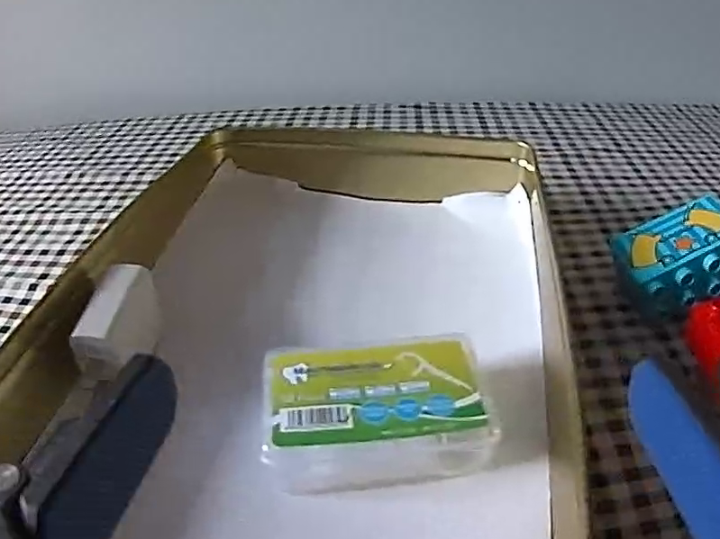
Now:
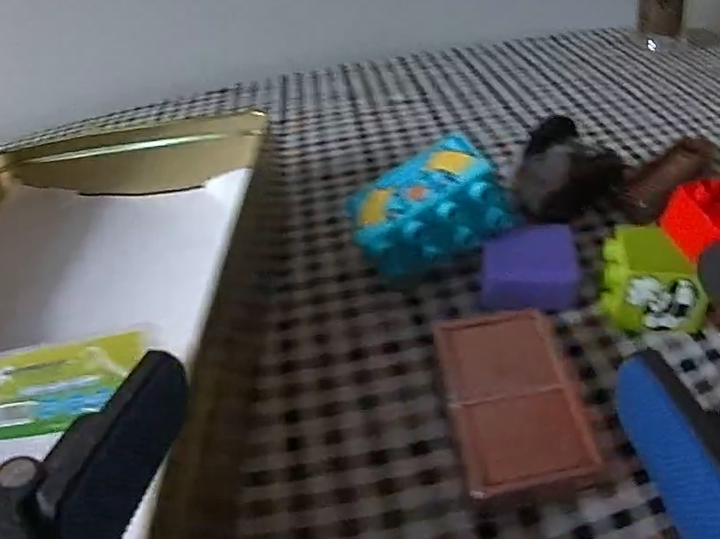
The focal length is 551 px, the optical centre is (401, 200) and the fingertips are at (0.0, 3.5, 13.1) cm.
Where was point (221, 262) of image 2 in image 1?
[553, 285]
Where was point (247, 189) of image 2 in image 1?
[549, 220]
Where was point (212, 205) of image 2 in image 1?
[458, 223]
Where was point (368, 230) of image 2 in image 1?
[644, 271]
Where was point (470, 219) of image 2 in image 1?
out of view
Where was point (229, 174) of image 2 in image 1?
[471, 194]
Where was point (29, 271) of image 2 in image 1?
[256, 258]
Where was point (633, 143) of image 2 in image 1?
out of view
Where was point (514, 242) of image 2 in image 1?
out of view
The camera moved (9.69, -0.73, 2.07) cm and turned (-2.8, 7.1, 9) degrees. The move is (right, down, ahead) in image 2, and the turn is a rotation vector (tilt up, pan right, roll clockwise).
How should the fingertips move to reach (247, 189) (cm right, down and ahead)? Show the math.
In image 1: (549, 220)
Lens distortion: small
Without the rotation = (549, 220) rotated by (2.8, -7.1, -9) degrees = (477, 175)
Parallax in x = 477 - 247 = 230 px
Pixels from centre = 477 - 401 = 76 px
Depth = (focal length × move right - pixels from centre × move ahead) / parallax = (551 × 9.69 - 76 × 2.07) / 230 = (5339.19 - 157.32) / 230 = 5181.87 / 230 = 22.5 cm
Right of the camera ≈ -6.5 cm
Down from the camera ≈ -0.4 cm
Offset = (right, down, depth) - fingertips = (-6.5, -0.4, 22.5) - (0.0, 3.5, 13.1) = (-6.5, -3.9, 9.4) cm
Between the fingers? no
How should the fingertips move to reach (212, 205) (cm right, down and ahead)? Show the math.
In image 1: (458, 223)
Lens distortion: small
Without the rotation = (458, 223) rotated by (2.8, -7.1, -9) degrees = (391, 192)
Parallax in x = 391 - 212 = 179 px
Pixels from centre = 391 - 401 = -10 px
Depth = (focal length × move right - pixels from centre × move ahead) / parallax = (551 × 9.69 - (-10) × 2.07) / 179 = (5339.19 - (-20.7)) / 179 = 5359.89 / 179 = 29.9 cm
Right of the camera ≈ -10.7 cm
Down from the camera ≈ 0.3 cm
Offset = (right, down, depth) - fingertips = (-10.7, 0.3, 29.9) - (0.0, 3.5, 13.1) = (-10.7, -3.2, 16.8) cm
Between the fingers? no
